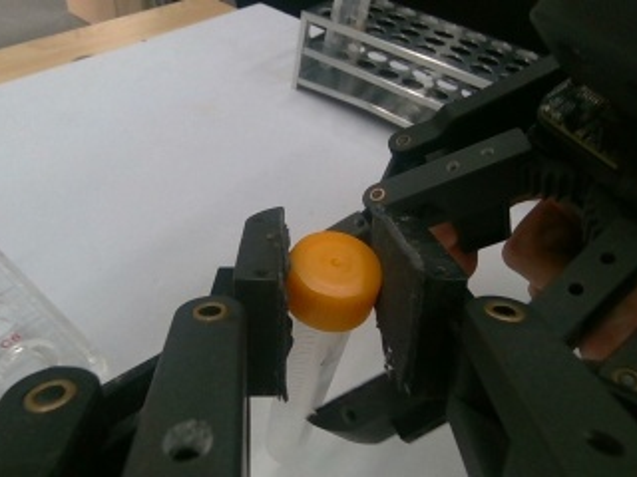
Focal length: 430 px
Which has the lower depth value, the spot at (582,301) or the spot at (462,320)?

The spot at (462,320)

Checking: how far is the orange cap @ (335,277) from my camera right now?

9.0 cm

For the log: distance between the spot at (351,32) and the orange cap @ (335,277)?

33.3 cm

does the spot at (351,32) sit closer to the lens than the spot at (456,322) does
True or false?

False

Please tell me the depth of the spot at (462,394) as seen from the camera.

7.6 cm

Is the distance from the camera to the spot at (415,118) greater than the distance to the spot at (279,299)? True or false?

True

Could you tell me how far apart the spot at (462,394) and the spot at (279,299) really are?

3.5 cm

